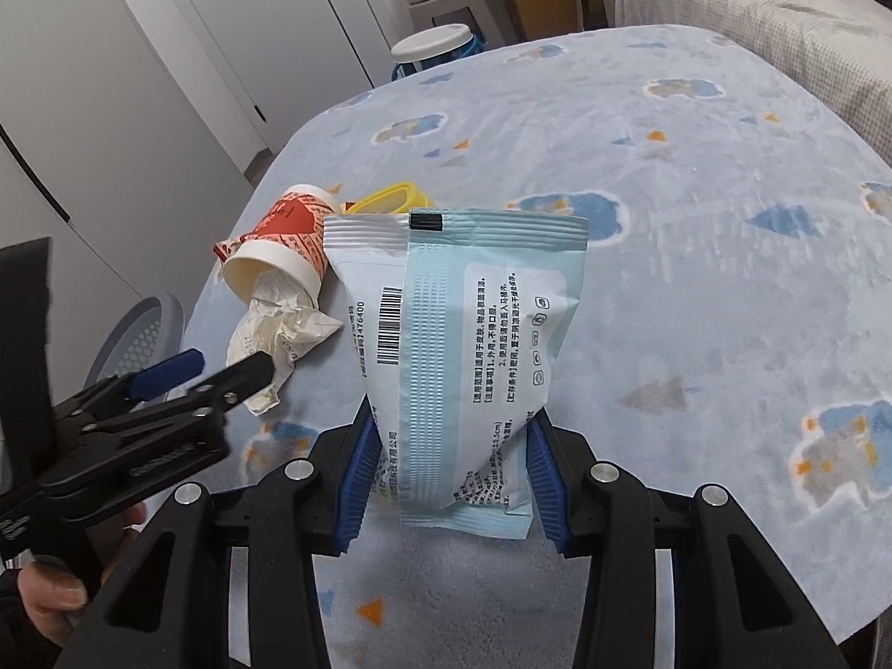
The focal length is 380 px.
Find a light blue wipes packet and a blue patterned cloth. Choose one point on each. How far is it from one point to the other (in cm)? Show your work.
Light blue wipes packet: at (491, 283), depth ~ 9.8 cm
Blue patterned cloth: at (757, 339), depth ~ 14.3 cm
Gap in the image plane ~ 14.2 cm
Depth gap = 14.3 - 9.8 = 4.5 cm
Total distance = sqrt(gap in the image plane**2 + depth gap**2) = sqrt(14.2**2 + 4.5**2) = 14.9 cm
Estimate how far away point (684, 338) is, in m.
0.161
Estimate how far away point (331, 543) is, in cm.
6.1
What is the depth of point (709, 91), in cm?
27.3
